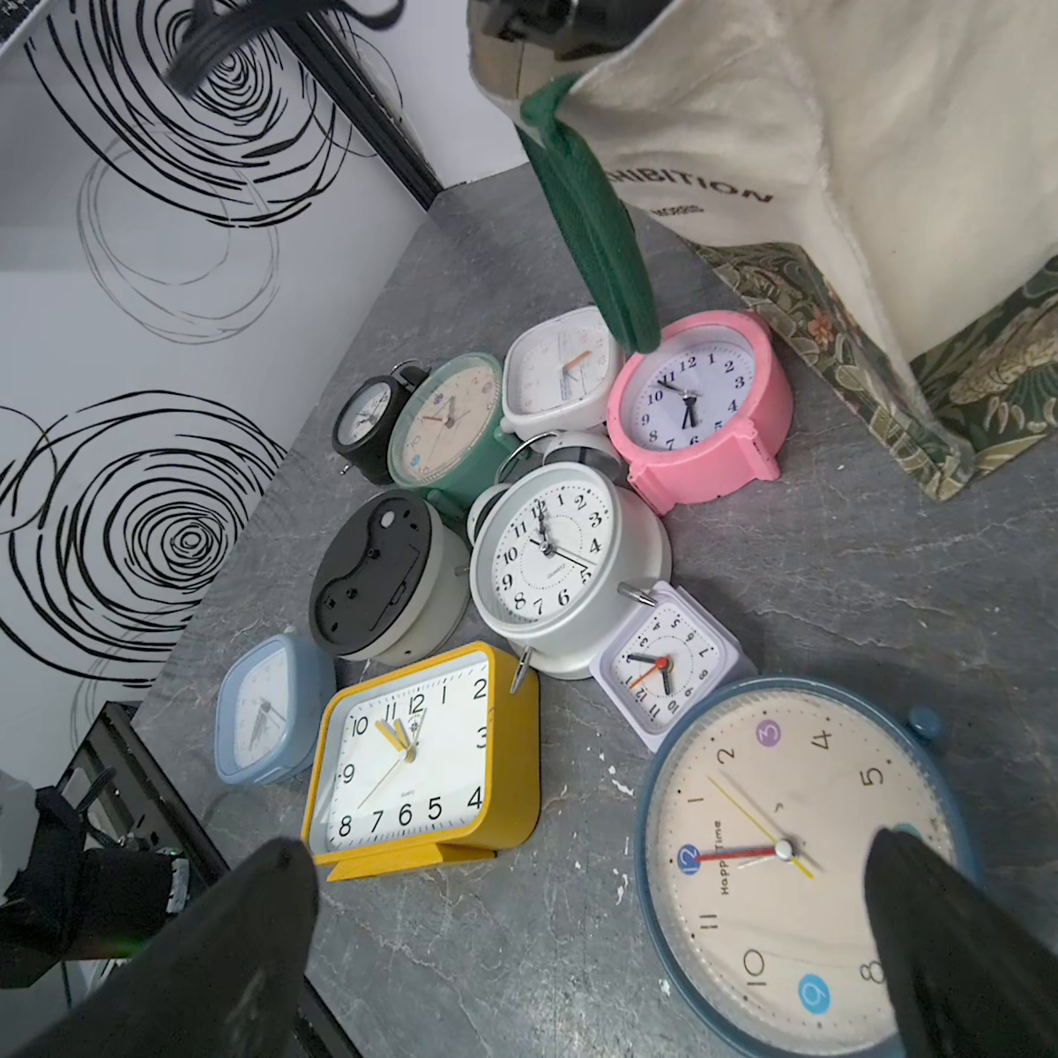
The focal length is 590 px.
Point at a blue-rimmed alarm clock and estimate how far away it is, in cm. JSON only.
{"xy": [280, 685], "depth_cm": 42.9}
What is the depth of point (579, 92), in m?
0.174
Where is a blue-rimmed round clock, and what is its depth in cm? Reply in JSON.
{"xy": [786, 765], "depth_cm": 23.7}
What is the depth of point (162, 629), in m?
0.690
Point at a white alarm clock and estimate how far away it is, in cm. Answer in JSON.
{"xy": [674, 655], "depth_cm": 28.9}
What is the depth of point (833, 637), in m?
0.278
